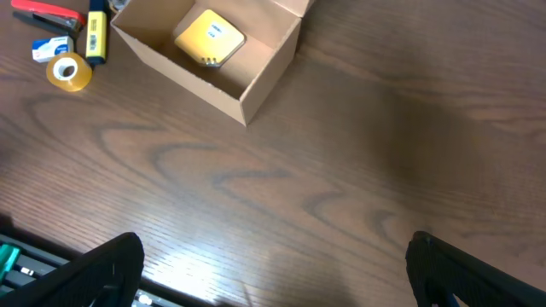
How far back from the lens is the yellowish tape roll at (69,72)? In inches, please. -> 16.5 in
How far back from the lens is the point at (459,257)? In inches, please. -> 2.9 in
How far back from the lens is the yellow marker at (96,35)? In inches, please. -> 16.4 in
How far back from the lens is the point at (462,286)? In inches, please. -> 2.6 in
How far back from the lens is the point at (246,96)? In inches, please. -> 12.9 in
